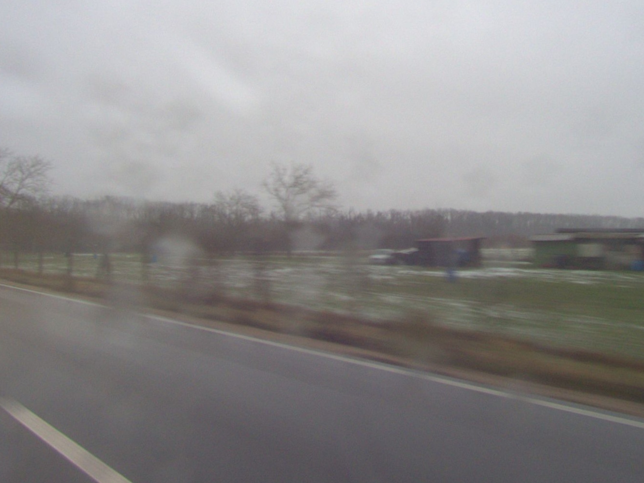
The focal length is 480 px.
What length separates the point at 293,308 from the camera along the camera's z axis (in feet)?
55.3

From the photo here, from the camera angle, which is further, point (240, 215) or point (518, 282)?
point (240, 215)

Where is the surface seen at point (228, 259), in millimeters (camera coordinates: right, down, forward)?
(-2823, 513, 14688)

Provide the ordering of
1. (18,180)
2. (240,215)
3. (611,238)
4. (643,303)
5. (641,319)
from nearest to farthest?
(641,319), (643,303), (611,238), (18,180), (240,215)

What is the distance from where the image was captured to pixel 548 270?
3517 cm

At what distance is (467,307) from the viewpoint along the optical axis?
16851 millimetres

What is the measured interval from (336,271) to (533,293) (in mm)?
17266

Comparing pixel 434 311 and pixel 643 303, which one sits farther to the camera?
pixel 643 303

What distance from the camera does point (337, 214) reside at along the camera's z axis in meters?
57.3

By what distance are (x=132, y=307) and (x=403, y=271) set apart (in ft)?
87.8

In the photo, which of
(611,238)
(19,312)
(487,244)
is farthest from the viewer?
(611,238)

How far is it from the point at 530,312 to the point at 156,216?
229 ft

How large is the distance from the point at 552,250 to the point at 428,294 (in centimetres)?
1897

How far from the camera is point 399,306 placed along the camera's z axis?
17008 millimetres

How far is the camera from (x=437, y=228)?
43160 mm

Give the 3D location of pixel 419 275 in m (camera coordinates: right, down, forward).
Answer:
(6.69, 2.25, 32.94)

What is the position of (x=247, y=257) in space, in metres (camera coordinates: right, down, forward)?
(-2.13, 0.43, 14.07)

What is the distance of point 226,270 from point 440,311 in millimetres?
6905

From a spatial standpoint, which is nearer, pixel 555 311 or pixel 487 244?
pixel 487 244

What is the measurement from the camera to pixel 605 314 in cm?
1486

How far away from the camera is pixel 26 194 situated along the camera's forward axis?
51.4 m

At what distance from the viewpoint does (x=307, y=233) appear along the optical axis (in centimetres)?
5373

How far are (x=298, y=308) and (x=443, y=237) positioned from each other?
28.8 meters
